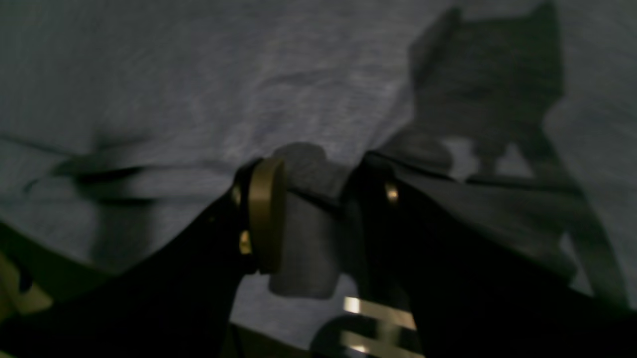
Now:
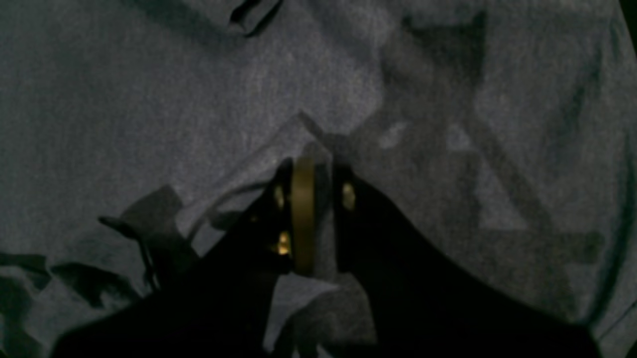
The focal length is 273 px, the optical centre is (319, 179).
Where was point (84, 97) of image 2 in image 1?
out of view
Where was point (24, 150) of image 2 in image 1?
out of view
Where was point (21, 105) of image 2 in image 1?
out of view
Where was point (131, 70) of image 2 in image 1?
out of view
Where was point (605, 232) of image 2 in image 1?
out of view
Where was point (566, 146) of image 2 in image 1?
out of view
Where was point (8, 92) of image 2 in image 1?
out of view
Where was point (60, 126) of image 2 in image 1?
out of view
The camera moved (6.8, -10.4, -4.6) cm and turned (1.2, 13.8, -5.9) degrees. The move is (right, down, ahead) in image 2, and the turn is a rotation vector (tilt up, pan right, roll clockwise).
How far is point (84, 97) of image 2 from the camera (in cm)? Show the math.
Same point in image 1: out of view, so can't triangulate
Depth by eye: about 16.6 cm
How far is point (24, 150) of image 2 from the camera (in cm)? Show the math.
Same point in image 1: out of view, so can't triangulate
Depth by eye: about 17.8 cm
